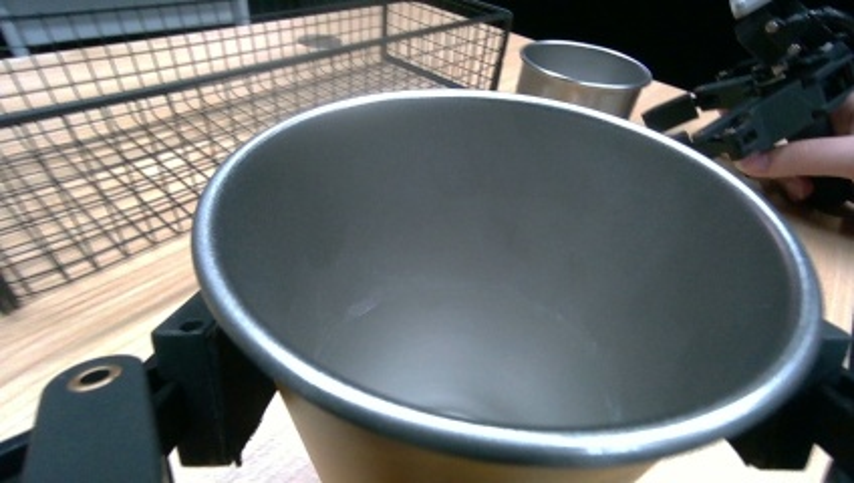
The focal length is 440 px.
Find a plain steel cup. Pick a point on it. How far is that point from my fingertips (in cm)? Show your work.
Where the fingertips would meet: at (464, 270), depth ≈ 11.4 cm
Plain steel cup: at (552, 79), depth ≈ 24.5 cm
Forward = object depth − fingertip depth = 24.5 − 11.4 = 13.1 cm
Right of the fingertips ≈ 6.1 cm
Down from the fingertips ≈ -9.9 cm
Straight-line distance = √(forward² + right² + down²) = √(13.1² + 6.1² + (-9.9)²) = 17.5 cm
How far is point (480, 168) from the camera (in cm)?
9.8
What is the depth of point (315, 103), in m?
0.367
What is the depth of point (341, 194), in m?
0.090
